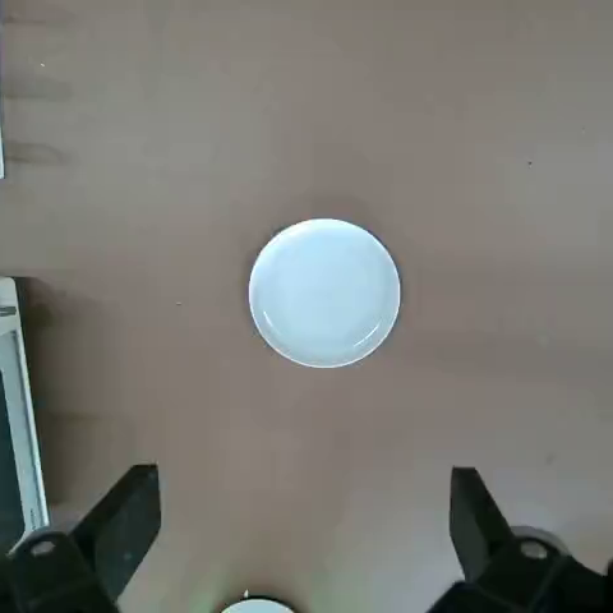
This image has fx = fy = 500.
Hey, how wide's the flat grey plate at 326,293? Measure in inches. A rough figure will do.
7 in.

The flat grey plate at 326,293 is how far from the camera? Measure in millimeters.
618 mm.

